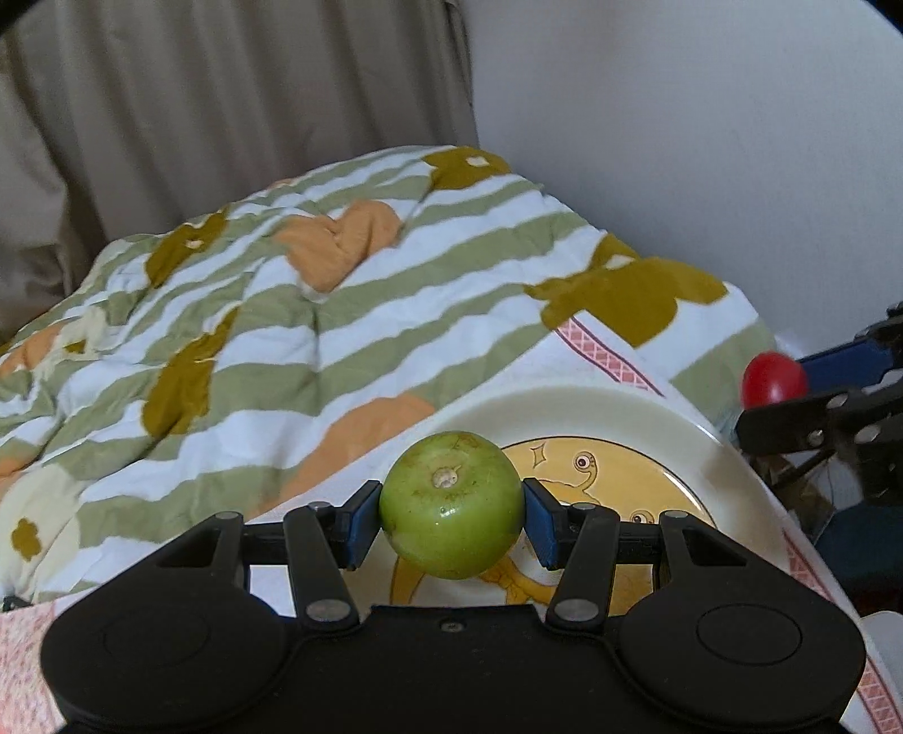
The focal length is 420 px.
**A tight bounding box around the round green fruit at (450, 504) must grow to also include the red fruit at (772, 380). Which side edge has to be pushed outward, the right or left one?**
right

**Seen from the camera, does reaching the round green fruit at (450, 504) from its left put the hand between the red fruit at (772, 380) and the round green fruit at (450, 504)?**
no

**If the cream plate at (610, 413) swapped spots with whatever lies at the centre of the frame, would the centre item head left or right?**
right

